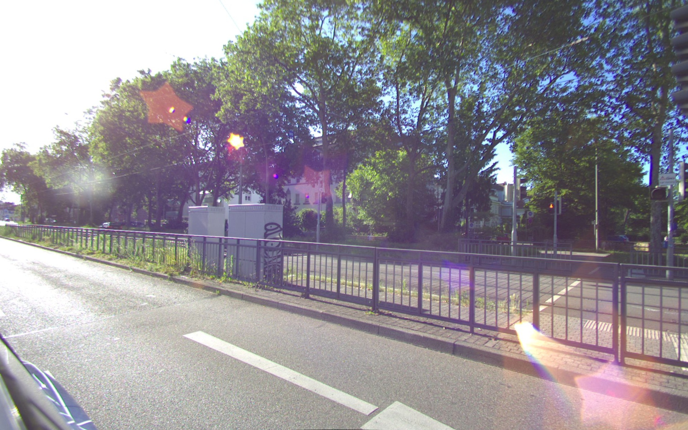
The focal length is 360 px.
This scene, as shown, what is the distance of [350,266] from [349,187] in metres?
38.7

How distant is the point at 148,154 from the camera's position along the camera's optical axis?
114ft

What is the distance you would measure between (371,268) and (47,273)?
8.99 m

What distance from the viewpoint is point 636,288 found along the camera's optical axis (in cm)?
847

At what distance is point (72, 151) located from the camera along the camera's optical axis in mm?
61562

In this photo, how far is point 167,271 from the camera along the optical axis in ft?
29.1

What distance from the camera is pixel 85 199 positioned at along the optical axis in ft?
258

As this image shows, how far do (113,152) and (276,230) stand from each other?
38294 mm

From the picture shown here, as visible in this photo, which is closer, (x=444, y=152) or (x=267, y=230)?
(x=267, y=230)

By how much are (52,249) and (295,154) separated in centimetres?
1934

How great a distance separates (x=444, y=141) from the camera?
87.3ft

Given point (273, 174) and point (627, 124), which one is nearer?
point (627, 124)

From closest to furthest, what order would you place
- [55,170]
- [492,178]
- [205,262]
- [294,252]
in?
1. [294,252]
2. [205,262]
3. [492,178]
4. [55,170]

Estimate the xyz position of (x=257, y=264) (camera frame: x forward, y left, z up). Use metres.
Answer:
(7.57, 1.72, -1.06)

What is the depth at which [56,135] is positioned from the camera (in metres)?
61.8

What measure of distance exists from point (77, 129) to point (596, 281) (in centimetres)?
8161

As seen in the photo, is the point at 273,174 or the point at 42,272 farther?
the point at 273,174

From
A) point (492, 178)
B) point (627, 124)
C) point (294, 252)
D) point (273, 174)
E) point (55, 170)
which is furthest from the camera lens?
point (55, 170)

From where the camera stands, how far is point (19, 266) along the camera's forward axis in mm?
10865

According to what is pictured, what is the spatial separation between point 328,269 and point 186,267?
3990 millimetres

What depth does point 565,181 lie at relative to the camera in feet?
123

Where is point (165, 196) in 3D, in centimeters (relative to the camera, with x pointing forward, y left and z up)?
(5403, 2619, 248)

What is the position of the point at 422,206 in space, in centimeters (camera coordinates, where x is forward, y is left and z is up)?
(4363, -1022, 84)
